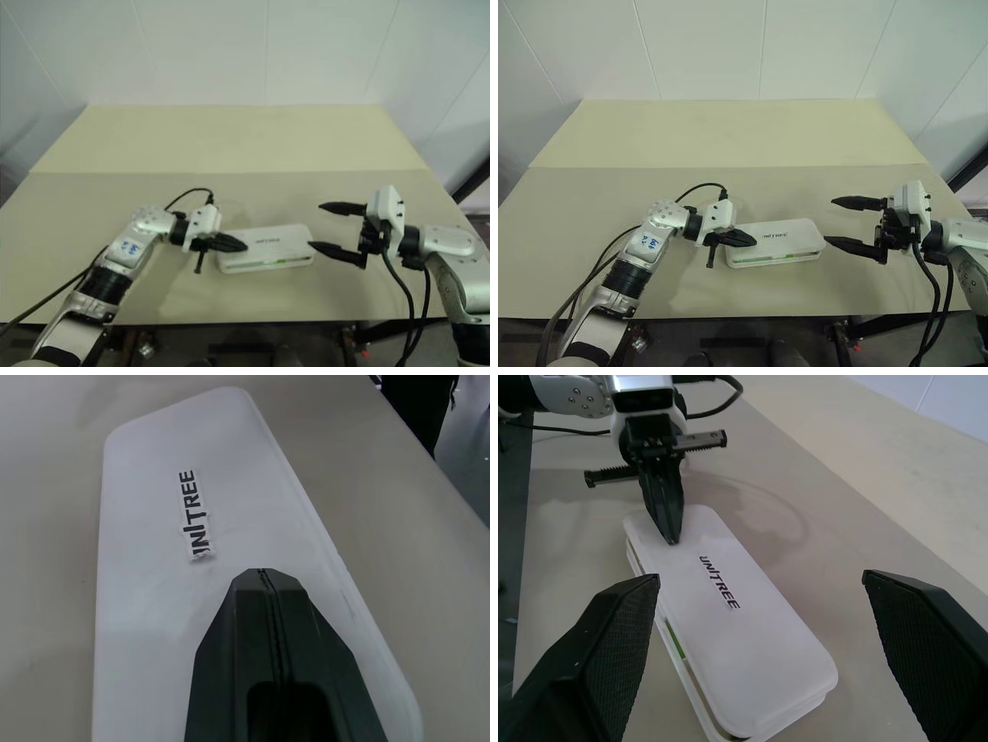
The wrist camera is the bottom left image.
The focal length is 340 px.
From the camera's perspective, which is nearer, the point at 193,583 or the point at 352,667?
the point at 352,667

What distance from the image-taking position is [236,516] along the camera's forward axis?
0.119 m

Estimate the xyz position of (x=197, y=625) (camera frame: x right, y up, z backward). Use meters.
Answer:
(-0.014, -0.020, -0.100)

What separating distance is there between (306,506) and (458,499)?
0.270ft

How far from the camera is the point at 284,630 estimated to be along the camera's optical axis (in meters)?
0.066

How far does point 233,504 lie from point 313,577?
0.138 feet

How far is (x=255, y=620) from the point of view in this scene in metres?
0.067

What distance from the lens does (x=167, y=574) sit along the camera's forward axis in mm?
112

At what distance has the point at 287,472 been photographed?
129mm

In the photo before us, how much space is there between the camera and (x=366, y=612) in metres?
0.092

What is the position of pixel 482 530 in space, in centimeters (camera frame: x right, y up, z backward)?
(10.0, 1.2, -14.2)

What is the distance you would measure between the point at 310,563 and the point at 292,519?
20 millimetres

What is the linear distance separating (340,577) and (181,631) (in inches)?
1.94

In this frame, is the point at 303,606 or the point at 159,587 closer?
the point at 303,606

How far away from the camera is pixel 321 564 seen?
10.2 centimetres

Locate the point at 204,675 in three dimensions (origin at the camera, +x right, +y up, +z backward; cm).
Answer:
(-0.7, -2.1, -6.1)

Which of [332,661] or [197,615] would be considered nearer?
[332,661]

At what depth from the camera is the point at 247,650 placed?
0.199 feet

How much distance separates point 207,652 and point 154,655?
4.1 cm

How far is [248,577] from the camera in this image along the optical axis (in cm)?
8.3
